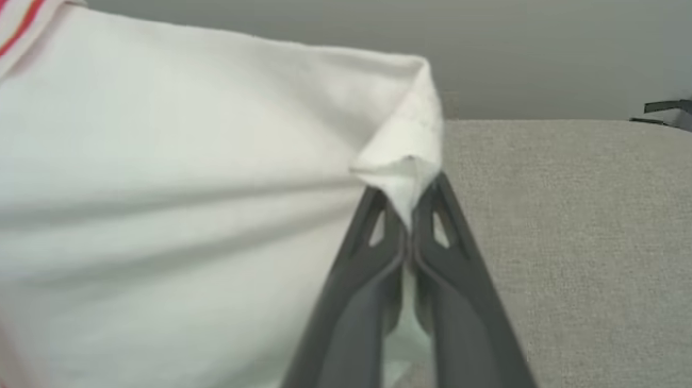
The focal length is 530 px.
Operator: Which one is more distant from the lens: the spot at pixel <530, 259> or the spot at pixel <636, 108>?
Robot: the spot at pixel <636, 108>
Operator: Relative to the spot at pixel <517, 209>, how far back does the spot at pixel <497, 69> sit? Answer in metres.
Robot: approx. 0.217m
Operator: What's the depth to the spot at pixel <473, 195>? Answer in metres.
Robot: approx. 0.375m
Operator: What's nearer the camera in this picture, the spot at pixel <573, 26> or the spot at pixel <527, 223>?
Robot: the spot at pixel <527, 223>
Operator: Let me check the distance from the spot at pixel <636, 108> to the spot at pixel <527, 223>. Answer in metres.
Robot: approx. 0.385m
